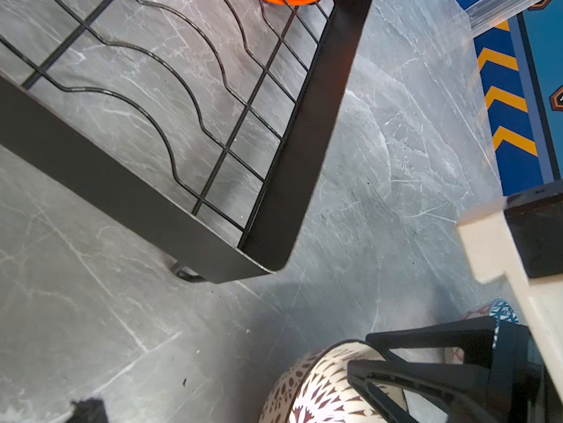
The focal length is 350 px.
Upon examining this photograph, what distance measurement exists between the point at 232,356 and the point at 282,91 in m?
0.195

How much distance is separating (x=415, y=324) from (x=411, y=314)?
11 millimetres

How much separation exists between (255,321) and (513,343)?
14.9 cm

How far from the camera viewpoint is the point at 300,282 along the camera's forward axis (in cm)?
26.3

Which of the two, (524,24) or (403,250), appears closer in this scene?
(403,250)

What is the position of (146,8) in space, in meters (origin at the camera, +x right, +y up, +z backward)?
(-0.085, 0.119, -0.221)

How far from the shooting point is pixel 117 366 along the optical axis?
171 millimetres

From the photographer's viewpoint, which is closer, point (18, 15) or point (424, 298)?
point (18, 15)

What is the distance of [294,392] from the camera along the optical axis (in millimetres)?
168

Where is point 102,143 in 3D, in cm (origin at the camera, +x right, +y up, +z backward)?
(-9.6, 3.4, -18.8)

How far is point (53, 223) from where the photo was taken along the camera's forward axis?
166mm

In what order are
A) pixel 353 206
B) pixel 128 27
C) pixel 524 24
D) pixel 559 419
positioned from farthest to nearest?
pixel 524 24, pixel 353 206, pixel 128 27, pixel 559 419

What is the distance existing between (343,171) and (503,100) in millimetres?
569

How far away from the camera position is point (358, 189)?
0.336 metres

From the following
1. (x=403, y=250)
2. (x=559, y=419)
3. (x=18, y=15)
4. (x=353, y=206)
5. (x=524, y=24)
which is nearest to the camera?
(x=559, y=419)

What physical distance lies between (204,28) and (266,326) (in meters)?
0.198

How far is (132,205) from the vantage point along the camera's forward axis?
0.470 ft

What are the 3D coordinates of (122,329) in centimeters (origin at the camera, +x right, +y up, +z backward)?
(-8.1, -5.6, -17.6)

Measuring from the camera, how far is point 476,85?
0.646 metres

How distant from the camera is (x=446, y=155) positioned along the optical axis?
0.494 metres

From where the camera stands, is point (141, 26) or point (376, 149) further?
point (376, 149)

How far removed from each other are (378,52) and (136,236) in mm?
355

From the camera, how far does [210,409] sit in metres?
0.198
